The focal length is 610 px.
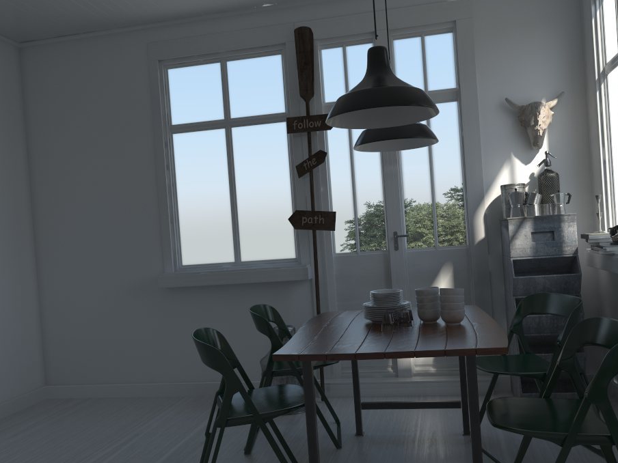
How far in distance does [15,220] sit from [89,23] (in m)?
2.06

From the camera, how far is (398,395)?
211 inches

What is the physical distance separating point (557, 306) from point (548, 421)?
1396 millimetres

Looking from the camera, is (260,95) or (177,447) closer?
(177,447)

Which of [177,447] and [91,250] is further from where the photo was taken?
[91,250]

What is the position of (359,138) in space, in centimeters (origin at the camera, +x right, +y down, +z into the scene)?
(38, -69, 457)

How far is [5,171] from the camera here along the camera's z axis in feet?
19.6

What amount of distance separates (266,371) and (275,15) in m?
3.39

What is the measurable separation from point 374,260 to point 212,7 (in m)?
2.80

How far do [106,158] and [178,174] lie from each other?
2.52 ft

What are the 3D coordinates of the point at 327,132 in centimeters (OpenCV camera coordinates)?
(18, -93, 572)

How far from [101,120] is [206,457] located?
4.11m

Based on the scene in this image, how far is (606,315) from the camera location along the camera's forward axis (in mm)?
4987

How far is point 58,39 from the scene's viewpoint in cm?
620

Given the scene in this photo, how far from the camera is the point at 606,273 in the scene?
4.93 metres

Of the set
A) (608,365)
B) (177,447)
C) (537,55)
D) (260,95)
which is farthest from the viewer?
(260,95)

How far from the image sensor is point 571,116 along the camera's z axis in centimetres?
522

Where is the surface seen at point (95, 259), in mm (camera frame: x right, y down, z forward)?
(-2163, 282, 6160)

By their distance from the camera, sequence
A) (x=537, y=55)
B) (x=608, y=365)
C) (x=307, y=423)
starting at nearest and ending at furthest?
(x=608, y=365) < (x=307, y=423) < (x=537, y=55)

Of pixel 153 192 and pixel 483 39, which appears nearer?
pixel 483 39

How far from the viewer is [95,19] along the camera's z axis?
5.80m

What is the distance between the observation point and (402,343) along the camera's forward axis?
2.98 m

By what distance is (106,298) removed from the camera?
20.1ft
